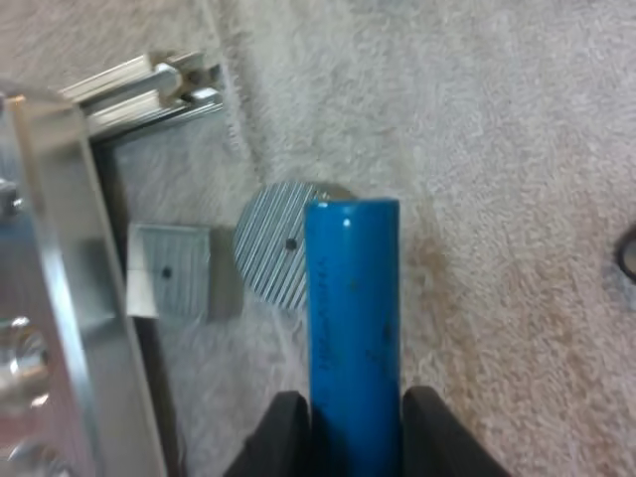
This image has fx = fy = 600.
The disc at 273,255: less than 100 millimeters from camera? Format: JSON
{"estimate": false}
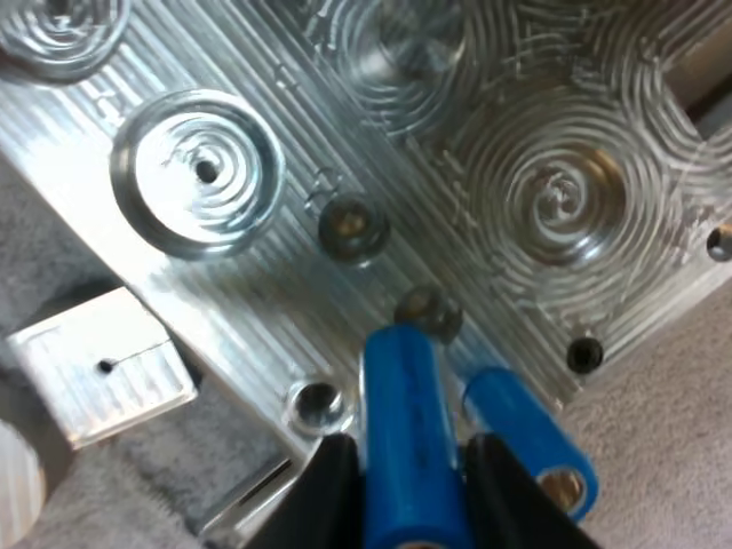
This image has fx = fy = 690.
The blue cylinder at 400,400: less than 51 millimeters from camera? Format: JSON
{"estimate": false}
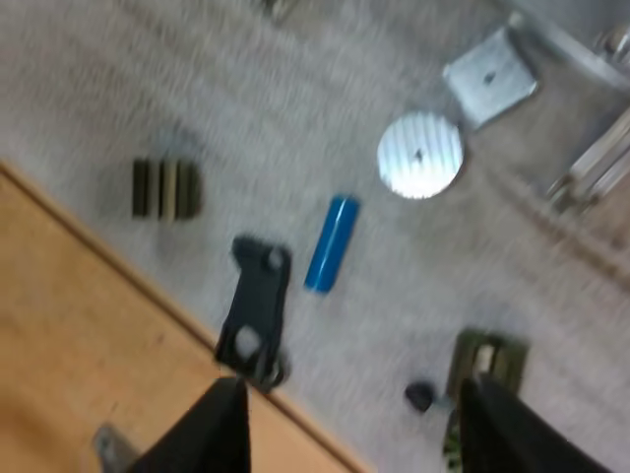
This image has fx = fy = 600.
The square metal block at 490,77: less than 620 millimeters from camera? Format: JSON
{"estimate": true}
